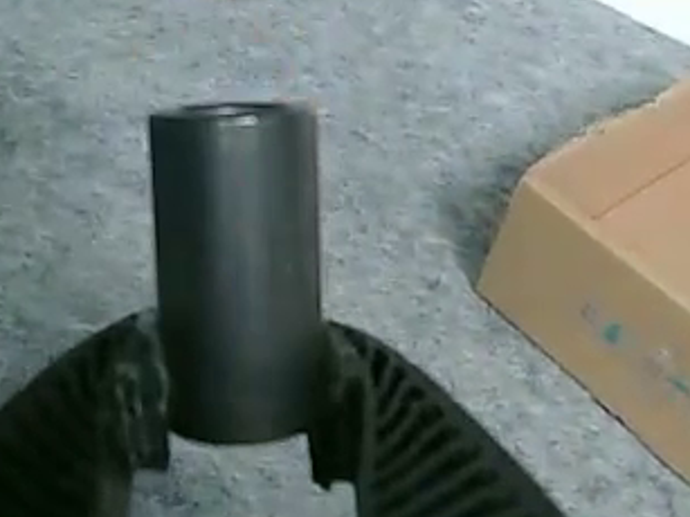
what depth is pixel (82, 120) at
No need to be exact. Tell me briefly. Looks like 35 cm.
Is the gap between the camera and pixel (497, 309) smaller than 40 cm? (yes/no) Yes
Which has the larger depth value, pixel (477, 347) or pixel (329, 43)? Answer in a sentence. Pixel (329, 43) is farther.
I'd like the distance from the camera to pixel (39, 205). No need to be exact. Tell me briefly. Roughly 32 cm from the viewpoint.
